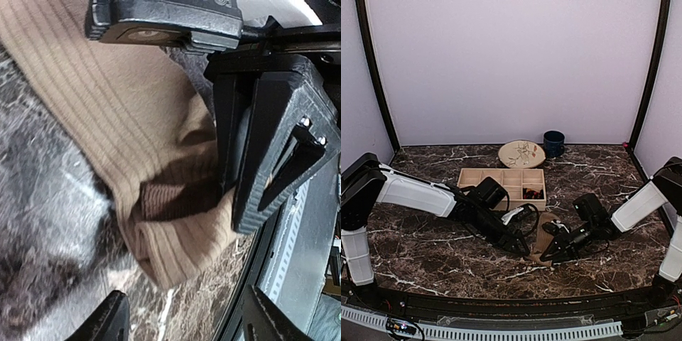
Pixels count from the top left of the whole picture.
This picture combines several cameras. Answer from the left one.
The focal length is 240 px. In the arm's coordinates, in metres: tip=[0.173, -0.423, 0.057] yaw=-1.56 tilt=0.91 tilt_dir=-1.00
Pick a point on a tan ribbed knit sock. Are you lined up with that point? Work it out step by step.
Tan ribbed knit sock: at (101, 121)
Spot straight below the gripper: (153, 286)
Offset right in the image: about -0.013 m
Offset up in the image: about 0.079 m
Image right, in the arm's axes = (cos(yaw), sin(yaw)) = (cos(-1.56), sin(-1.56)) = (0.011, -1.000)
Image up, in the arm's axes = (-sin(yaw), cos(yaw)) = (1.000, 0.011)
Move = offset right * image right + offset up * image up = -0.013 * (0.011, -1.000) + 0.079 * (1.000, 0.011) = (0.079, 0.014) m
New position = tip + move = (0.173, -0.423) + (0.079, 0.014) = (0.252, -0.409) m
Length of the move = sqrt(0.079^2 + 0.014^2) = 0.080 m
Lined up (within 0.02 m)? 0.080 >= 0.02, so no
